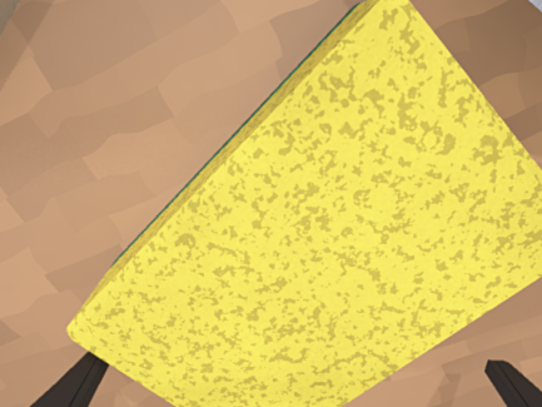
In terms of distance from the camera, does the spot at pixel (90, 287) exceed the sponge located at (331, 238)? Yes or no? Yes.
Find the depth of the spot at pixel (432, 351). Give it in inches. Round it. 5 inches.
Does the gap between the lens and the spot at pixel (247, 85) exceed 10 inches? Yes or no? No.
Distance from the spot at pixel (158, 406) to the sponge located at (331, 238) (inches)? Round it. 4 inches.
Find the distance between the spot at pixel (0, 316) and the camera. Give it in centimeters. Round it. 13 centimeters.
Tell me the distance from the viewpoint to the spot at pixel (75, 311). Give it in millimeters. 126 millimeters.
